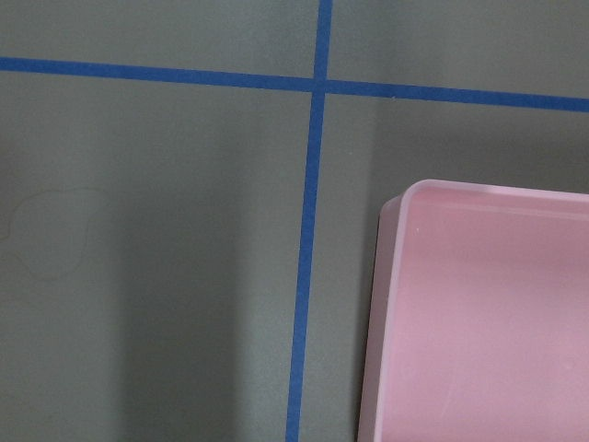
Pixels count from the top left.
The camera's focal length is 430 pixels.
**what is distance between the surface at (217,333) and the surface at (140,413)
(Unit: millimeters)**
88 millimeters

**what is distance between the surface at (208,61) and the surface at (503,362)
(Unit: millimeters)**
316 millimeters

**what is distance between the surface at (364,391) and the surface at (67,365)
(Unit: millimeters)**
227 millimeters

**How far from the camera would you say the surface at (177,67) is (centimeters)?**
31.7 centimeters

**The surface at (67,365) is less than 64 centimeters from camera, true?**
yes

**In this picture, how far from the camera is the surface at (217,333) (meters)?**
0.326 meters

